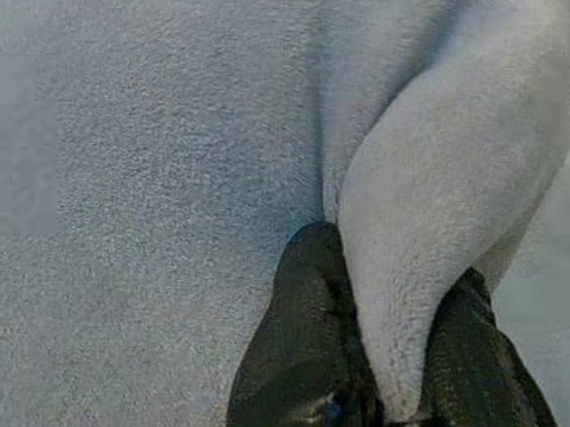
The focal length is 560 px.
Taking the spot at pixel (x=487, y=125) as the reference, the spot at pixel (x=72, y=97) is farther away by 2 cm.
The spot at pixel (x=4, y=302) and the spot at pixel (x=487, y=125) sit about 8 cm from each other.
The distance from the camera to the spot at pixel (x=432, y=279) is 7 cm.
